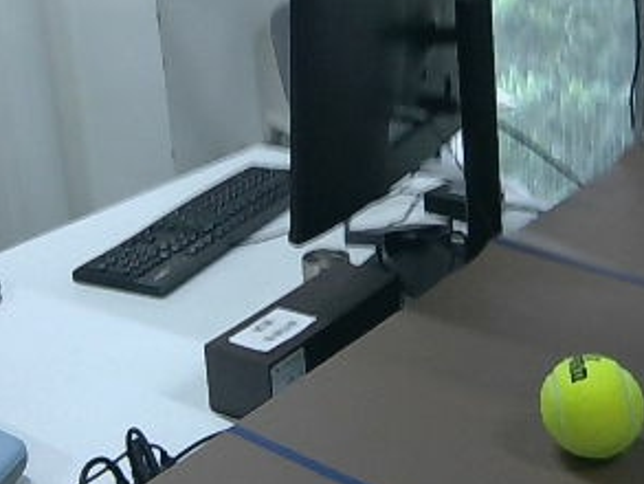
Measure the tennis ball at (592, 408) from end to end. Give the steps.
Actual size ≈ 6.7 cm
Endpoints: (592, 355), (592, 458)
Size in the image = 458 - 355 = 103 px
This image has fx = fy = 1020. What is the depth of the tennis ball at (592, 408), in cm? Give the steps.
Distance = focal length * actual size / size in the image = 1020 * 6.7 / 103 = 66.3 cm
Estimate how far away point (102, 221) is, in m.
1.469
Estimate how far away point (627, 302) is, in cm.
89.9
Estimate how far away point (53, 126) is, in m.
2.552
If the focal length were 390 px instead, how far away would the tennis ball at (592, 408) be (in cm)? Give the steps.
Distance = focal length * actual size / size in the image = 390 * 6.7 / 103 = 25.4 cm
